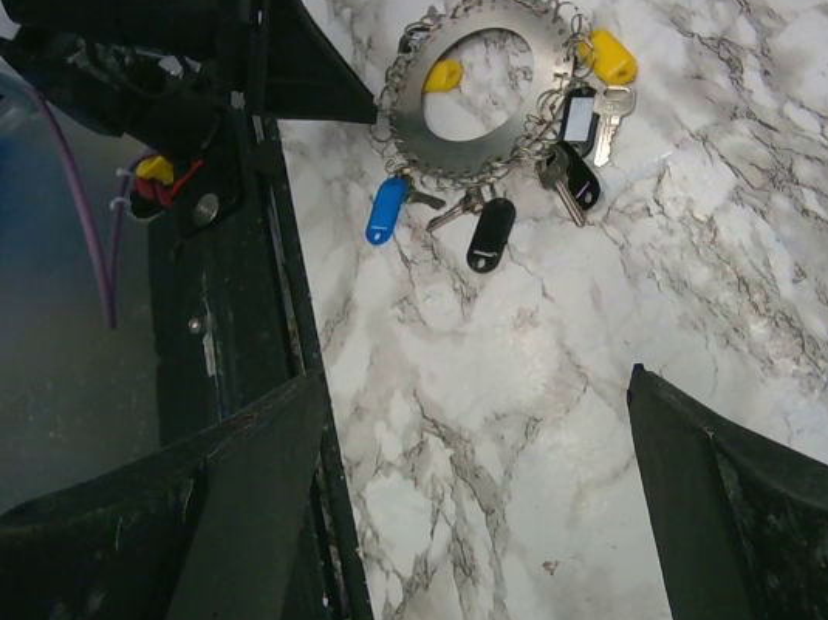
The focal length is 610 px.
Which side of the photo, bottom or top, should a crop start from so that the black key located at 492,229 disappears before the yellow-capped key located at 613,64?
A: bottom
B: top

A

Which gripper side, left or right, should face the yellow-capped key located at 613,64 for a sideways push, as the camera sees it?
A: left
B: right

B

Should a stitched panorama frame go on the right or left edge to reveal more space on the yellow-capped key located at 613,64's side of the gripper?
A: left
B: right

B

